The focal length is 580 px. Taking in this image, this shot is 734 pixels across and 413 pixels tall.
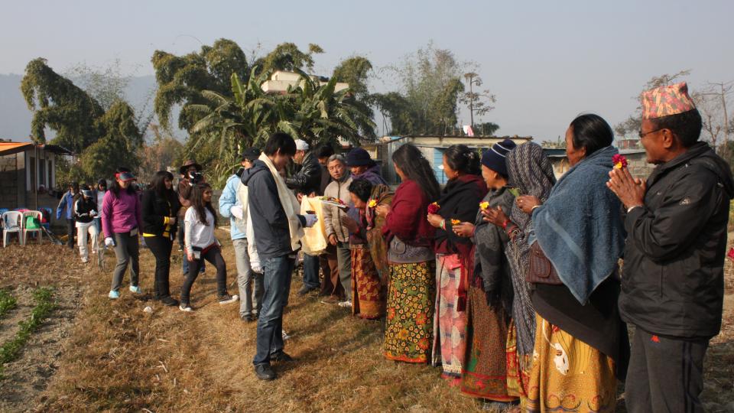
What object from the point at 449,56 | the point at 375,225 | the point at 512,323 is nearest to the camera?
the point at 512,323

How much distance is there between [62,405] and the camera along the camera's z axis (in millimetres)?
4621

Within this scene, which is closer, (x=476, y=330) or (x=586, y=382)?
(x=586, y=382)

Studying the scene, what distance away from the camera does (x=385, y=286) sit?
630 centimetres

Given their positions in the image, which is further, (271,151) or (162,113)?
(162,113)

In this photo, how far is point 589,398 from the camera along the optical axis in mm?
3256

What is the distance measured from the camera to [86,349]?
20.0ft

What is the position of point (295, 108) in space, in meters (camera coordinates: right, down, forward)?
(-1.74, -2.39, 14.15)

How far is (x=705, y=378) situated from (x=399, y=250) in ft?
8.55

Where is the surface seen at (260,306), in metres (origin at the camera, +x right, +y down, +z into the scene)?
(-1.19, 1.11, 6.48)

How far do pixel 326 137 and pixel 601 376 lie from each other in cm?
1133

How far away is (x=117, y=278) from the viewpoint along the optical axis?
815cm

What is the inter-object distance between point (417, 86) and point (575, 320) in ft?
169

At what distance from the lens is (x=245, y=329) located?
21.1 ft

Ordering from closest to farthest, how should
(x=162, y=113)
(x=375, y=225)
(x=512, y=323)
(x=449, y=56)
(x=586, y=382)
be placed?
(x=586, y=382) < (x=512, y=323) < (x=375, y=225) < (x=162, y=113) < (x=449, y=56)

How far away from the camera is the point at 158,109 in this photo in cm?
3005

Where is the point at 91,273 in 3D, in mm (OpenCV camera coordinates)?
(-5096, 1237, 10742)

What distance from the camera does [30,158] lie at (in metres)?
20.5

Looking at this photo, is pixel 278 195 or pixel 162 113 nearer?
pixel 278 195

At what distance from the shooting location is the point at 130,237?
8195mm

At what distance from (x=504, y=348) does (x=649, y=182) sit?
1.76 metres

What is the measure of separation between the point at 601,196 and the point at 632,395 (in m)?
1.02

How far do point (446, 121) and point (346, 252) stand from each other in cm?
3813
